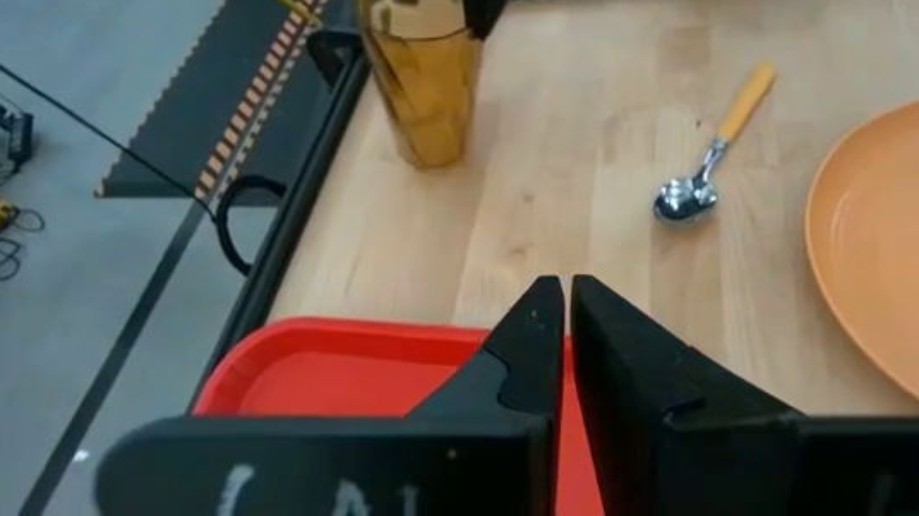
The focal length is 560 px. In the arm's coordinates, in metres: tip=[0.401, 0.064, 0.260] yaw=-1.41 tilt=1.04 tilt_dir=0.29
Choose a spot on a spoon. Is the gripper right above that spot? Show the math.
Spoon: pixel (688, 198)
Where the gripper would land: below the picture
Offset right in the picture ≈ 0.066 m
Offset up in the picture ≈ 0.210 m
Picture right, in the arm's axes = (cos(yaw), sin(yaw)) = (cos(-1.41), sin(-1.41)) = (0.160, -0.987)
Picture up, in the arm's axes = (-sin(yaw), cos(yaw)) = (0.987, 0.160)
Move = offset right × picture right + offset up × picture up = 0.066 × (0.160, -0.987) + 0.210 × (0.987, 0.160) = (0.218, -0.032) m
Target = tip + move = (0.401, 0.064) + (0.218, -0.032) = (0.619, 0.032) m
Distance to move = √(0.218² + (-0.032)²) = 0.220 m
Lined up (within 0.02 m)? 0.220 ≥ 0.02, so no
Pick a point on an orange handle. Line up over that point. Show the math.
Orange handle: pixel (760, 81)
Where the gripper would land: below the picture
Offset right in the picture ≈ 0.148 m
Offset up in the picture ≈ 0.329 m
Picture right, in the arm's axes = (cos(yaw), sin(yaw)) = (cos(-1.41), sin(-1.41)) = (0.160, -0.987)
Picture up, in the arm's axes = (-sin(yaw), cos(yaw)) = (0.987, 0.160)
Move = offset right × picture right + offset up × picture up = 0.148 × (0.160, -0.987) + 0.329 × (0.987, 0.160) = (0.348, -0.093) m
Target = tip + move = (0.401, 0.064) + (0.348, -0.093) = (0.749, -0.029) m
Distance to move = √(0.348² + (-0.093)²) = 0.360 m
Lined up before moving (within 0.02 m)? 0.360 ≥ 0.02, so no
